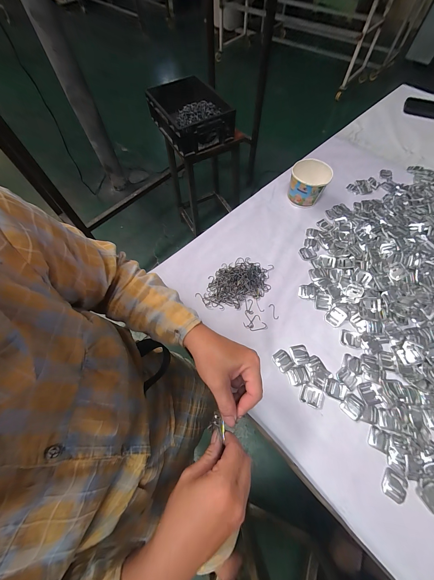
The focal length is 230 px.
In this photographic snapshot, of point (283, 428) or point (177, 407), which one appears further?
point (177, 407)

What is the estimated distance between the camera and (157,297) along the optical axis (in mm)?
321

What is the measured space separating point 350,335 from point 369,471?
208 mm

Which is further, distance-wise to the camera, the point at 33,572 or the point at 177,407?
the point at 177,407

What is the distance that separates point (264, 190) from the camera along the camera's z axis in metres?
0.615

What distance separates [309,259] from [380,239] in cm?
15.2

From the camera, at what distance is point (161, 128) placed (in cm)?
97.4

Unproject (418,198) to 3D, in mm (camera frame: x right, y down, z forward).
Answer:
(498, -227, 560)

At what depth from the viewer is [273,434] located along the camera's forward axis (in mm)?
362

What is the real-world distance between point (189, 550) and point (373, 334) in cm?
41.9

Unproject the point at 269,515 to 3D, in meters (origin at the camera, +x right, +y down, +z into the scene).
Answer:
(0.187, 0.803, 0.808)

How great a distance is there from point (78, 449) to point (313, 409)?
0.340 m

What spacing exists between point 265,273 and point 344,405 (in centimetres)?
27.7

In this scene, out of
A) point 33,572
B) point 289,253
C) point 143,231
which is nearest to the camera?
point 33,572

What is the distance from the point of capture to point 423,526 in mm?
312

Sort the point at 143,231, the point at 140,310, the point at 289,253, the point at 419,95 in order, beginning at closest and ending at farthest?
the point at 140,310, the point at 289,253, the point at 419,95, the point at 143,231

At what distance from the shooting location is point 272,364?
410mm

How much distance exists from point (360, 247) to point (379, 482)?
1.358ft

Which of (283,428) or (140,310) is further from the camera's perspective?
(283,428)

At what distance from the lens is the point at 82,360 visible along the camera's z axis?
22.6cm

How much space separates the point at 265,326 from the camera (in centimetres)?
43.9

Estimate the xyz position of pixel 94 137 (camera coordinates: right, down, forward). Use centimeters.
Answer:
(-73.1, -90.8, 135.5)

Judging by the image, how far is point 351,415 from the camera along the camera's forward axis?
14.73 inches
